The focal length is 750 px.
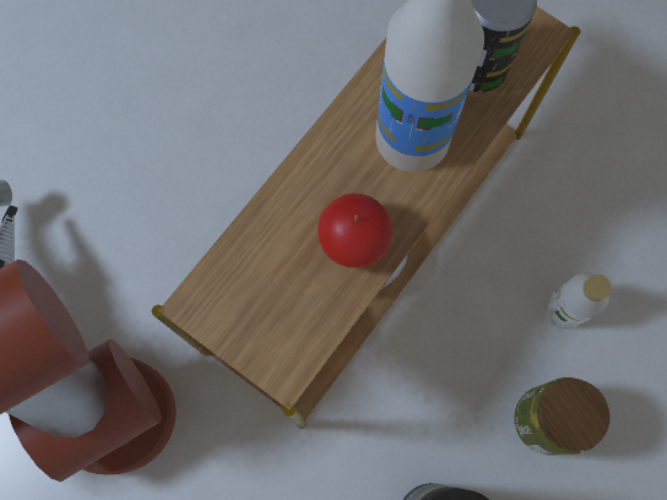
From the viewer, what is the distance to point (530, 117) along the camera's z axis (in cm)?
98.1

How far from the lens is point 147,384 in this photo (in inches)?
36.42

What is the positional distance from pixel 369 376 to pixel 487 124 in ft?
1.209

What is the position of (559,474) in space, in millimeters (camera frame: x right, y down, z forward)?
(287, 285, 923)

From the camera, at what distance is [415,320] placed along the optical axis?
38.57 inches

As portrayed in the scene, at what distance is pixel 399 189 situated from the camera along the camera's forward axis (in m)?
0.748

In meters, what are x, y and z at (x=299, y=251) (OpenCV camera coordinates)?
(-0.032, 0.002, 0.731)

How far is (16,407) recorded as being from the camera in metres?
0.681

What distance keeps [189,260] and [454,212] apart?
360 mm

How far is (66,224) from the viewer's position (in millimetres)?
1019

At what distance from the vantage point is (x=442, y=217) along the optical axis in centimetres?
100.8

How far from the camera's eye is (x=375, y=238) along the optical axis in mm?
674

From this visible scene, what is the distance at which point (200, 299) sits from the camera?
71.8cm

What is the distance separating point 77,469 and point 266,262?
0.316 meters

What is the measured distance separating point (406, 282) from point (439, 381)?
0.137m

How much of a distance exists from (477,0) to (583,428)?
477mm

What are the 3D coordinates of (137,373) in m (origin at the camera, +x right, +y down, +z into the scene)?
(-0.226, 0.143, 0.878)
